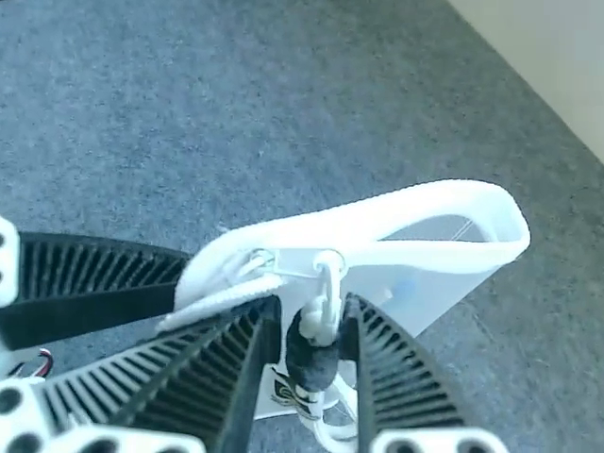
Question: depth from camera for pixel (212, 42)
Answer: Approximately 50.8 centimeters.

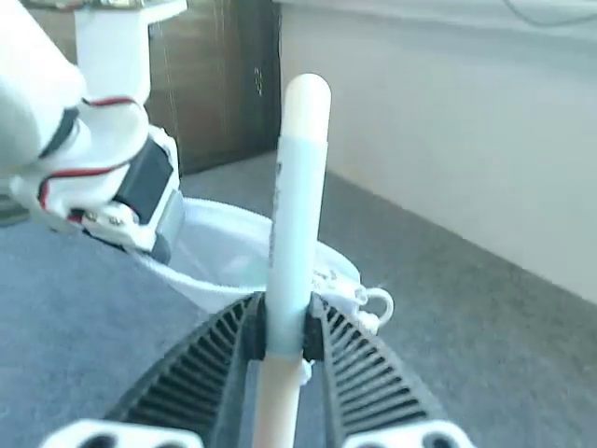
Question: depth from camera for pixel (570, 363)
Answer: Approximately 38.3 centimeters.

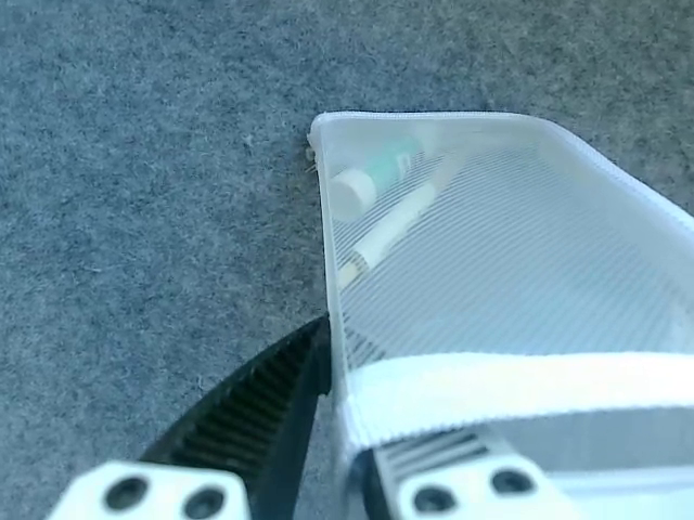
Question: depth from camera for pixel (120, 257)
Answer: Approximately 26.2 centimeters.

